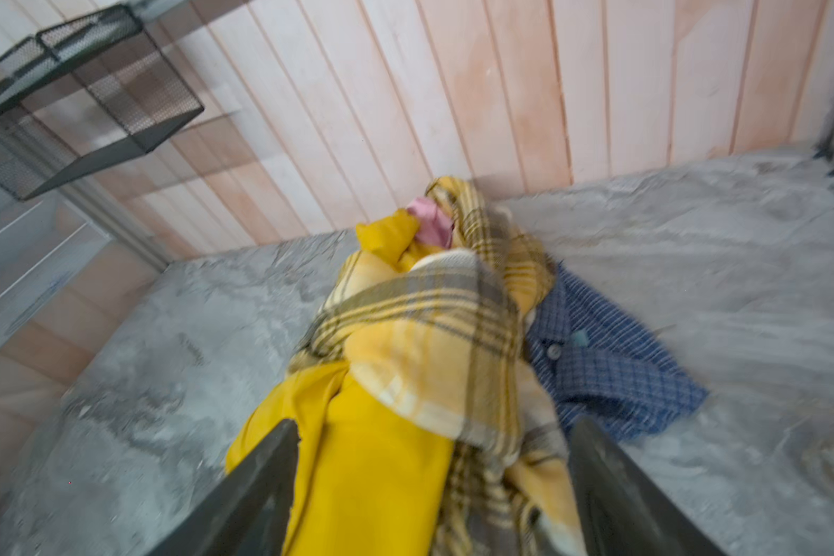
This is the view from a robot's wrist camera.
* **vertical aim offset for the yellow cloth near (x=368, y=452), gripper frame:** down: 8.7 cm
* **sensor-to-plaid near (x=432, y=342) distance:** 18.8 cm
* **end effector to the yellow cloth near (x=368, y=452) axial:** 5.4 cm
* **lateral gap from the fingertips to the yellow cloth near (x=368, y=452):** left: 3.2 cm
